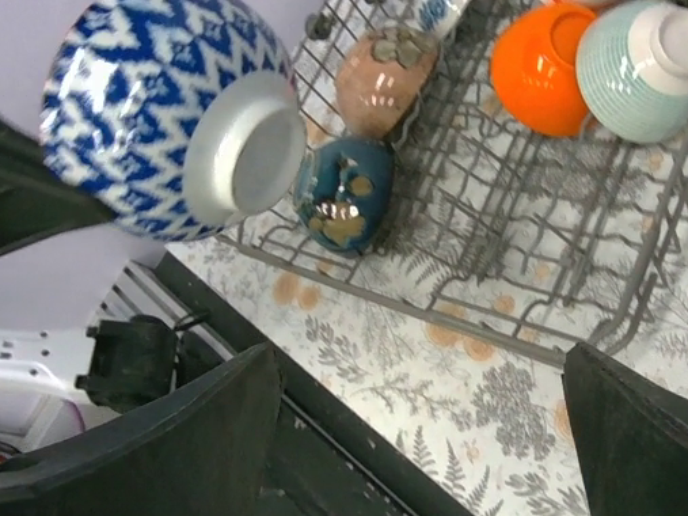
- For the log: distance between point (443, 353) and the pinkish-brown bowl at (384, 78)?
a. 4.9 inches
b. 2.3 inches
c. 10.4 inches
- c. 10.4 inches
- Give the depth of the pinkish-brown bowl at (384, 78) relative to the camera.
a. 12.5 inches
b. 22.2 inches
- b. 22.2 inches
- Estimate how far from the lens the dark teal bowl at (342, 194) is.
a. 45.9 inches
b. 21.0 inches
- b. 21.0 inches
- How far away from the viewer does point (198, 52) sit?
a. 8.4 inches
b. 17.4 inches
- a. 8.4 inches
